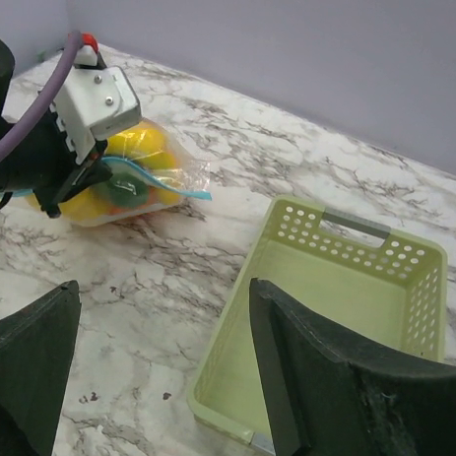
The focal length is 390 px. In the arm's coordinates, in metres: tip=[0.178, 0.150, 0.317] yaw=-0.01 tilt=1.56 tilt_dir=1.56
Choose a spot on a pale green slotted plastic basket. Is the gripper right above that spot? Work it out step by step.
Pale green slotted plastic basket: at (382, 290)
Going straight down, the gripper lands at: (173, 452)
Error right in the image ≈ 0.274 m
Error up in the image ≈ 0.187 m
Image right, in the arm's axes = (cos(yaw), sin(yaw)) = (cos(-0.01), sin(-0.01)) = (1.000, -0.010)
Image up, in the arm's axes = (-sin(yaw), cos(yaw)) = (0.010, 1.000)
Move = error right * image right + error up * image up = 0.274 * (1.000, -0.010) + 0.187 * (0.010, 1.000) = (0.276, 0.184) m
Target = tip + move = (0.178, 0.150) + (0.276, 0.184) = (0.454, 0.334) m
Length of the move = sqrt(0.276^2 + 0.184^2) = 0.332 m
Lined up (within 0.02 m)? 0.332 >= 0.02, so no
